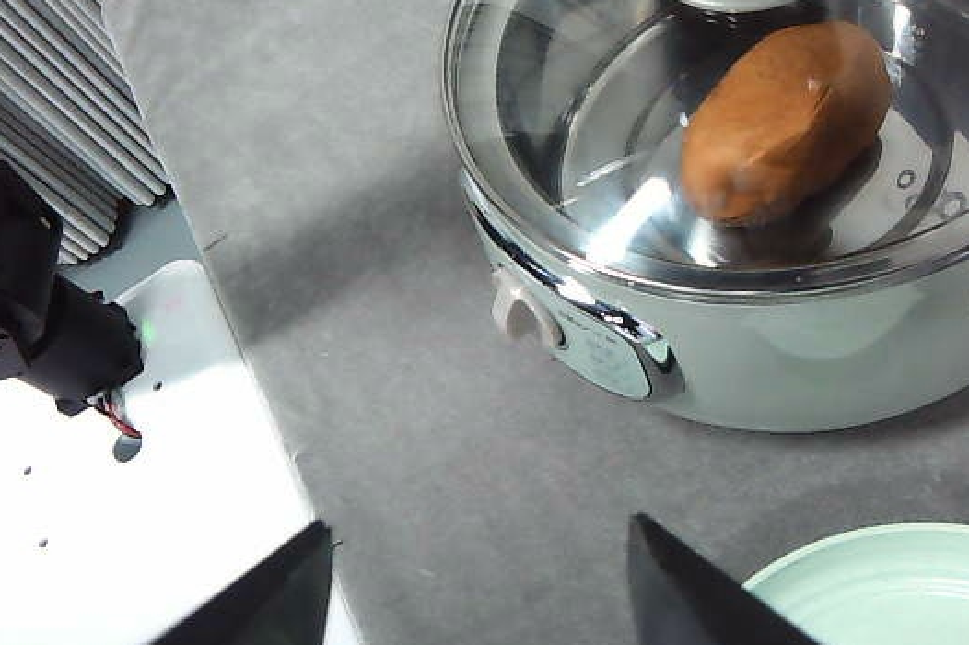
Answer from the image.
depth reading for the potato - 12.0 inches.
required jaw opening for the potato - 2.5 inches.
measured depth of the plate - 12.2 inches.
